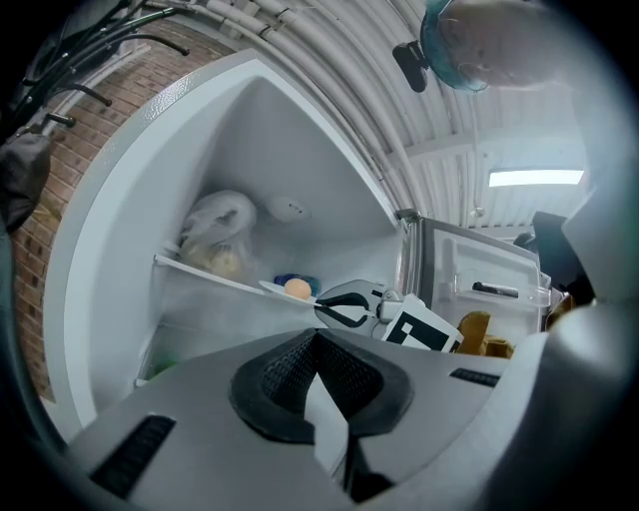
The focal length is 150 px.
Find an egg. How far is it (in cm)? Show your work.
Location: (298, 287)
Endpoints: (286, 284), (310, 292)
Size in the image = √((310 - 286)² + (292 - 284)²) = 25 px
Actual size ≈ 5.0 cm
Distance = focal length × actual size / size in the image = 150 × 5.0 / 25 = 30.0 cm
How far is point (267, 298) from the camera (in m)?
0.552
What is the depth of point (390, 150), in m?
1.214
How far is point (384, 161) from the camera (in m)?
1.263
